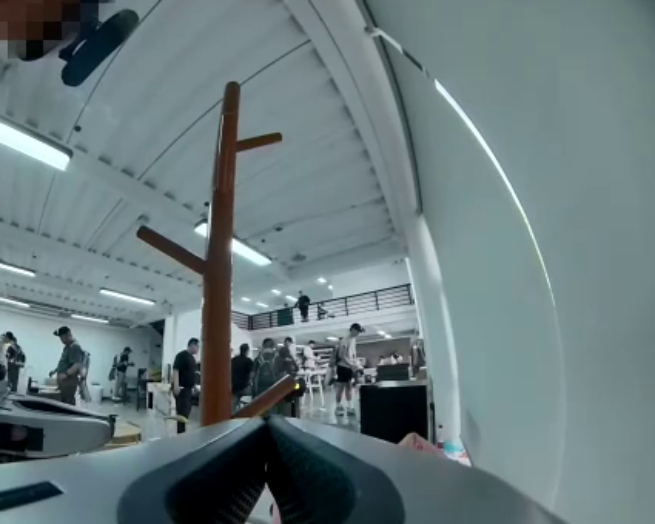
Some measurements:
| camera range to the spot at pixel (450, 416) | 165.1 centimeters. |
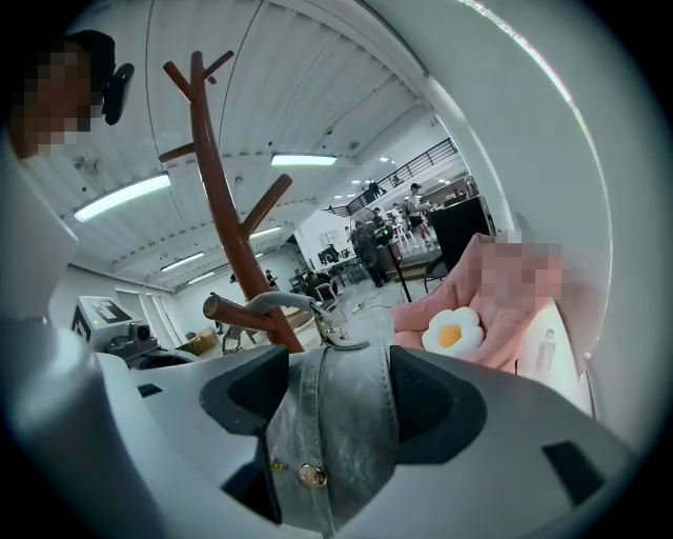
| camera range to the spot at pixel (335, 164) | 282.6 centimeters. |
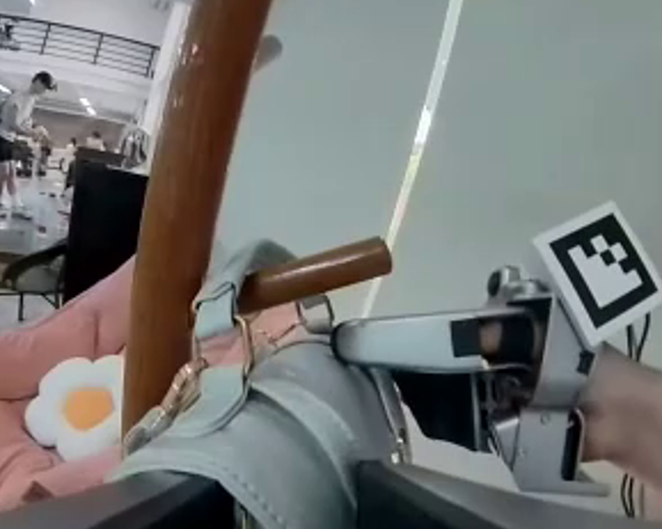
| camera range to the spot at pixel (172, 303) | 14.0 centimeters. |
